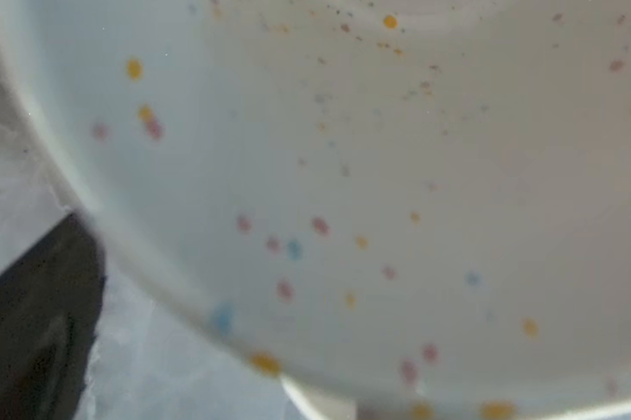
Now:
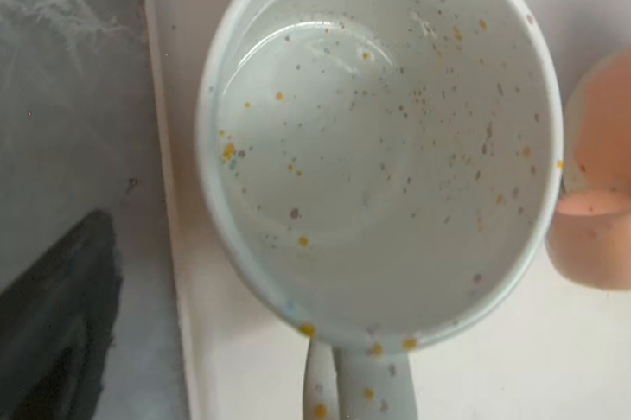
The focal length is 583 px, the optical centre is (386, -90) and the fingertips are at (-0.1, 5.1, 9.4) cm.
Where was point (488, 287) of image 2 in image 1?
out of view
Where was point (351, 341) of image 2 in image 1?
[375, 394]
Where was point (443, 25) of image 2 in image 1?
out of view
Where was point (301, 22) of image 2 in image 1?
out of view
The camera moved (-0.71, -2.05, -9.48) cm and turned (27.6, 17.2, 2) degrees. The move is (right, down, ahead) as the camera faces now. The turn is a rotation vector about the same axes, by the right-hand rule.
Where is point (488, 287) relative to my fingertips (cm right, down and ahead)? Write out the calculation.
Match in image 1: out of view, so can't triangulate
Estimated depth ≈ 12.9 cm
Right of the camera ≈ 2.3 cm
Down from the camera ≈ 7.8 cm
Offset = (right, down, depth) − fingertips = (2.3, 7.8, 12.9) − (-0.1, 5.1, 9.4) = (2.4, 2.7, 3.5) cm
Is that point where the fingertips would close? no
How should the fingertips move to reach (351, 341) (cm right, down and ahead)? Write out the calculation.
Match in image 1: (375, 394)
Lens distortion: small
With the camera's turn undone = (375, 394) rotated by (-27.6, -17.2, -2) degrees = (124, 1416)
Parallax in y = 1416 − 341 = 1075 px
Pixels from centre = 1416 − (-90) = 1506 px
Depth = (focal length × move down − pixels from centre × move ahead) / parallax = (583 × (-2.05) − 1506 × (-9.48)) / 1075 = (-1195.15 − (-14276.88)) / 1075 = 13081.73 / 1075 = 12.2 cm
Right of the camera ≈ -0.7 cm
Down from the camera ≈ 8.5 cm
Offset = (right, down, depth) − fingertips = (-0.7, 8.5, 12.2) − (-0.1, 5.1, 9.4) = (-0.6, 3.4, 2.8) cm
Is that point where the fingertips would close? no
